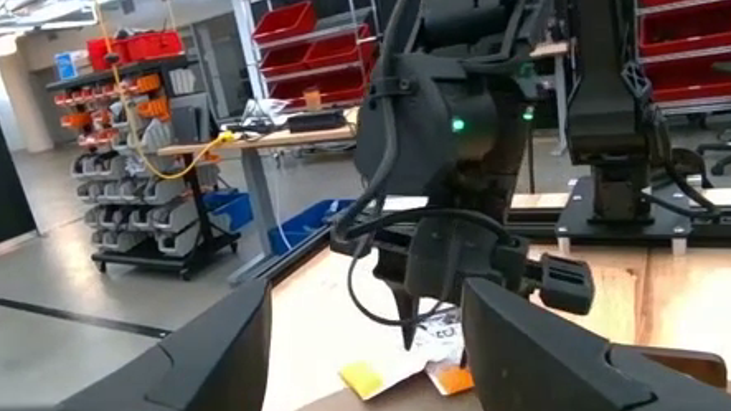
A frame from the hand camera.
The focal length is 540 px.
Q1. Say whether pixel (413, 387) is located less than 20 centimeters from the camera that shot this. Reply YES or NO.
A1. NO.

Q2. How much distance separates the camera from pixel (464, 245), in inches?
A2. 12.9

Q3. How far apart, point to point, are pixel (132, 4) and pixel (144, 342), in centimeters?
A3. 413.4

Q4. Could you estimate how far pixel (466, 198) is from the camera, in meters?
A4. 0.348

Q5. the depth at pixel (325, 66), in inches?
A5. 194.0

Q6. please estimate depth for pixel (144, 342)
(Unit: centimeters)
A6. 237.7

